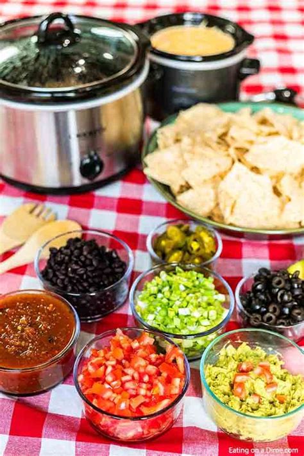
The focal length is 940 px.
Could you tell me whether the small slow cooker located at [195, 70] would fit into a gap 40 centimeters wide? Yes.
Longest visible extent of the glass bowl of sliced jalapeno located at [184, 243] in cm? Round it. 9
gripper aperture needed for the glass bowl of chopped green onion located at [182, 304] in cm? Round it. 11
